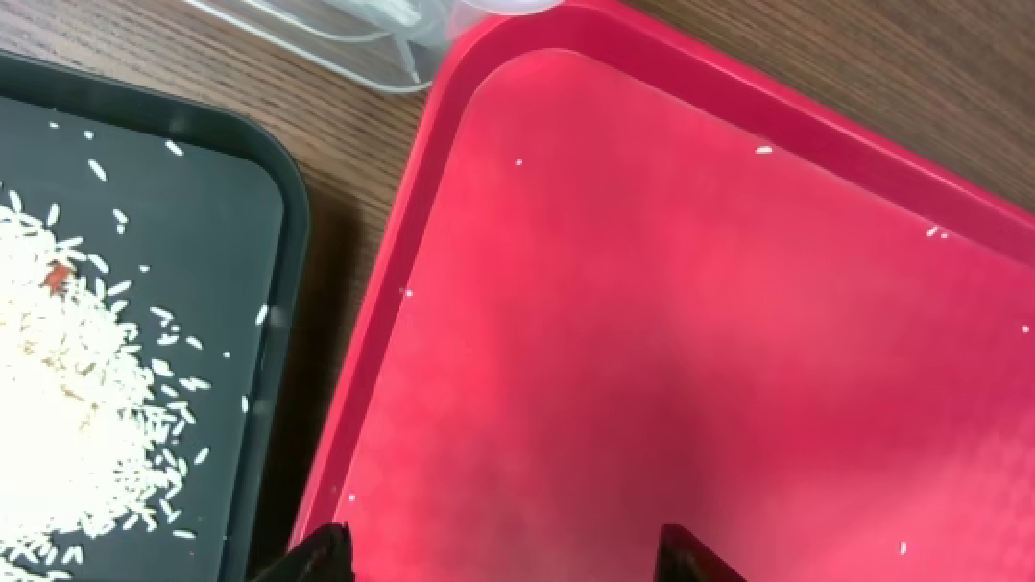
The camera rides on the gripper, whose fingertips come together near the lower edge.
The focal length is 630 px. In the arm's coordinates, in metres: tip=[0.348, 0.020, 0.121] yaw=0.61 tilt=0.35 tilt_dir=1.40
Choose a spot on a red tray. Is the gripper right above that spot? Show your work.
Red tray: at (719, 337)
Going straight down, the gripper lands at: (413, 354)
Offset right in the picture ≈ 0.123 m
Offset up in the picture ≈ 0.001 m
Picture right, in the arm's axes = (cos(yaw), sin(yaw)) = (cos(0.61), sin(0.61)) = (0.820, 0.573)
Picture up, in the arm's axes = (-sin(yaw), cos(yaw)) = (-0.573, 0.820)
Move = offset right * picture right + offset up * picture up = 0.123 * (0.820, 0.573) + 0.001 * (-0.573, 0.820) = (0.100, 0.071) m
New position = tip + move = (0.348, 0.020) + (0.100, 0.071) = (0.448, 0.091) m
Distance to move = sqrt(0.100^2 + 0.071^2) = 0.123 m
Lined up (within 0.02 m)? 0.123 >= 0.02, so no
